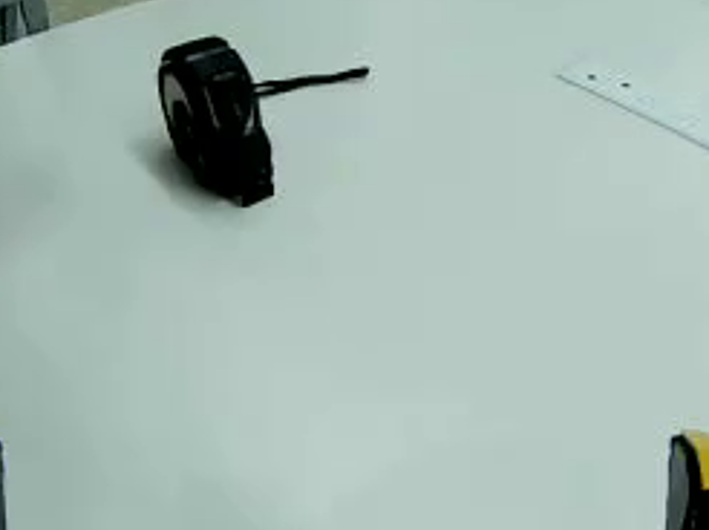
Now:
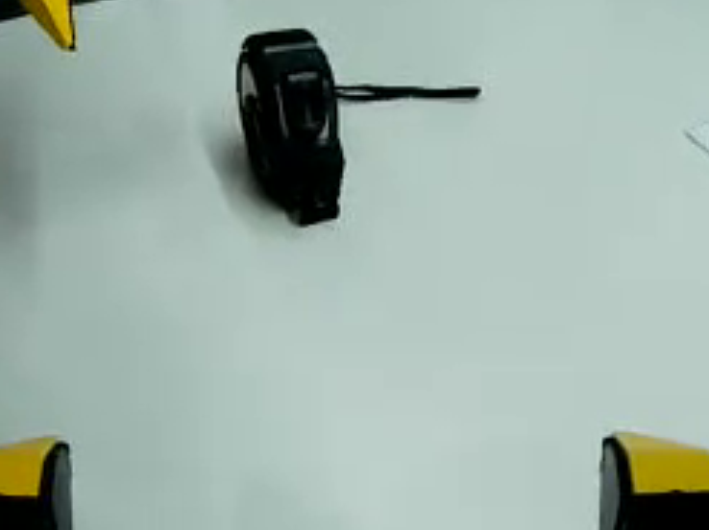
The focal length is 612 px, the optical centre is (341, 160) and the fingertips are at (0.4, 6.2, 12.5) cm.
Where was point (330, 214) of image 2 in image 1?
[268, 192]
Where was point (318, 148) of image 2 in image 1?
[245, 137]
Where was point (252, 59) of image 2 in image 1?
[175, 68]
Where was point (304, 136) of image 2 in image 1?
[233, 128]
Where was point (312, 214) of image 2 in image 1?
[253, 194]
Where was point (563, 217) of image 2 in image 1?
[467, 162]
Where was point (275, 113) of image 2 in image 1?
[205, 112]
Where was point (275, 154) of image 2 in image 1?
[208, 148]
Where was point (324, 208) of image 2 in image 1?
[263, 187]
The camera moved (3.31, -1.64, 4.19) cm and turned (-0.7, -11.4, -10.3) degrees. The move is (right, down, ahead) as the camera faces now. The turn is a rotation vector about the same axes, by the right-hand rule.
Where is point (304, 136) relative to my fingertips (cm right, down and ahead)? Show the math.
Same point in image 1: (233, 128)
Lens distortion: small
Without the rotation = (233, 128) rotated by (0.7, 11.4, 10.3) degrees = (363, 113)
Shift in x = 363 - 304 = 59 px
Pixels from centre = 363 - 341 = 22 px
Depth = (focal length * move right - pixels from centre * move ahead) / shift = (612 * 3.31 - 22 * 4.19) / 59 = (2025.72 - 92.18) / 59 = 1933.54 / 59 = 32.8 cm
Right of the camera = (x - centre x) * depth / focal length = (304 - 341) * 32.8 / 612 = -2.0 cm
Down from the camera = (y - centre y) * depth / focal length = (136 - 160) * 32.8 / 612 = -1.3 cm
From the fingertips = (right, down, depth) - fingertips = (-2.0, -1.3, 32.8) - (0.4, 6.2, 12.5) = (-2.4, -7.5, 20.3) cm
Would closing now pinch that exact spot? no
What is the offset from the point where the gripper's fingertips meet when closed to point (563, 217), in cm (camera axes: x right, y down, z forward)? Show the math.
Same point in image 1: (467, 162)
Lens distortion: too large to triangulate
Estimated depth ~ 35.3 cm
Right of the camera ~ 13.5 cm
Down from the camera ~ 3.5 cm
From the fingertips = (right, down, depth) - fingertips = (13.5, 3.5, 35.3) - (0.4, 6.2, 12.5) = (13.1, -2.7, 22.8) cm
Would closing now pinch that exact spot? no
